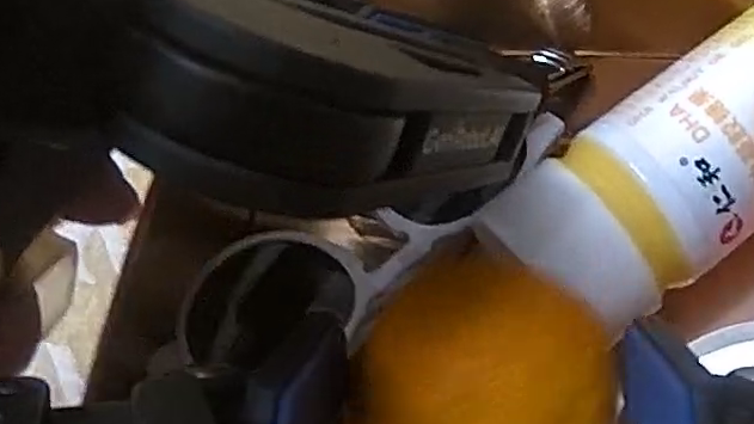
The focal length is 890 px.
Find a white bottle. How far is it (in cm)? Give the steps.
Location: (670, 180)
Opposite edges: (642, 88), (752, 231)
Size in pixels = sqrt((752 - 642)**2 + (231 - 88)**2) = 180 px
Actual size ~ 4.1 cm
Depth = focal length * actual size / size in pixels = 890 * 4.1 / 180 = 20.3 cm
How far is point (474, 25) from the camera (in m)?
0.258
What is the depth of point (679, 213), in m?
0.187
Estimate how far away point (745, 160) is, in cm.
19.2
